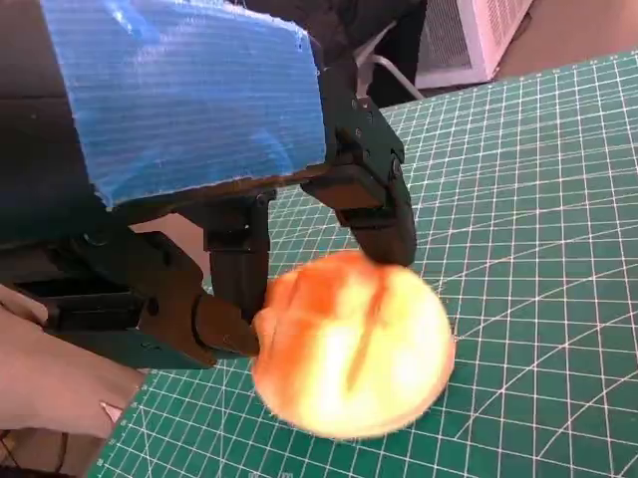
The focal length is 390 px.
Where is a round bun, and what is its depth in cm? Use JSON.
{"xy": [355, 358], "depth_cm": 12.9}
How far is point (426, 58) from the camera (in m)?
1.480
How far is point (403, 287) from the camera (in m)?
0.138
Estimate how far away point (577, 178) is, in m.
0.185
